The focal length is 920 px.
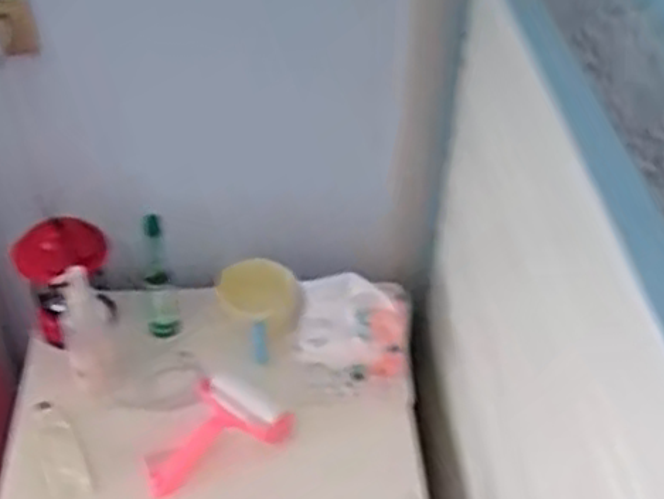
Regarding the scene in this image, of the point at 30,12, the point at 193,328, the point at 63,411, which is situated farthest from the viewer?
the point at 193,328

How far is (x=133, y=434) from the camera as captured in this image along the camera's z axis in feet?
3.584

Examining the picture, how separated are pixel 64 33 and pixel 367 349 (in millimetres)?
502

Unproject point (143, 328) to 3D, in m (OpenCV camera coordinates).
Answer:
(-0.240, 0.100, 1.170)

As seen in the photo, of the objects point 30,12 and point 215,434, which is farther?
point 215,434

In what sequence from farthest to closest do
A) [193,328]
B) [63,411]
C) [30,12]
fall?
[193,328]
[63,411]
[30,12]

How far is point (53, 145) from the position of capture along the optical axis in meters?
1.136

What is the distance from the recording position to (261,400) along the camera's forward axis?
1076 millimetres

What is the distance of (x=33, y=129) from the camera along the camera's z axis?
1.105 meters

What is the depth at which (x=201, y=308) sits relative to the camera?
1.183 meters

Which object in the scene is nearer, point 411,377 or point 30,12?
point 30,12

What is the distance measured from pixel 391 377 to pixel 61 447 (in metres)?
0.401

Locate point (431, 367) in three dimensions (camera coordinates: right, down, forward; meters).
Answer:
(0.123, 0.147, 1.136)

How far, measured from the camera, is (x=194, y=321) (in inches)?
46.27

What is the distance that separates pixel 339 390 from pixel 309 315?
0.102m

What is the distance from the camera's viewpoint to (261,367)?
114.0 cm

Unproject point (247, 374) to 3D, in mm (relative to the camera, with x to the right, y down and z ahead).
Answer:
(-105, 155, 1135)

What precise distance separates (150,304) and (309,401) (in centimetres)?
23.6

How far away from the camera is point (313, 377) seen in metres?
1.131

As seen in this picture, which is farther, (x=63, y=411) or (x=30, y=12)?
(x=63, y=411)

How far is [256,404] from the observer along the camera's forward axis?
108.1 cm

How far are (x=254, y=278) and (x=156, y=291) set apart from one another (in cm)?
12.5

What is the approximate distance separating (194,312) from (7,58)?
378 millimetres
